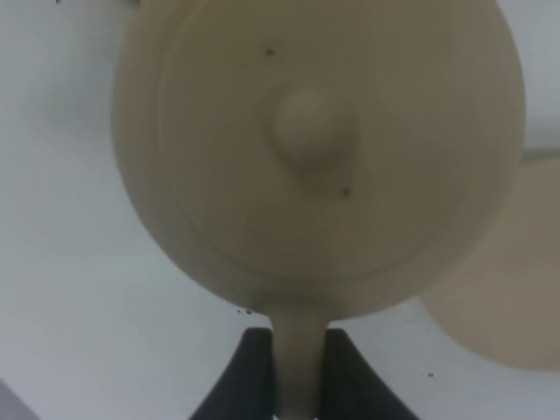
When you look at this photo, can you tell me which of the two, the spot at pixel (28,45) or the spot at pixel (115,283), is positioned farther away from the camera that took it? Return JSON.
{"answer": "spot at pixel (115,283)"}

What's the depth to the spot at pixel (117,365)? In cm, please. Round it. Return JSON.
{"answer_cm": 30}

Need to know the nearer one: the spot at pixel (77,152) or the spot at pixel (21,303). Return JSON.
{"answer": "spot at pixel (77,152)"}

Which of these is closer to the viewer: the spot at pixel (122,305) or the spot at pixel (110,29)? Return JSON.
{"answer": "spot at pixel (110,29)"}

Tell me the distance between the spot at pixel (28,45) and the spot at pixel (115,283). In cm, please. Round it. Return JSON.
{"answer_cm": 12}

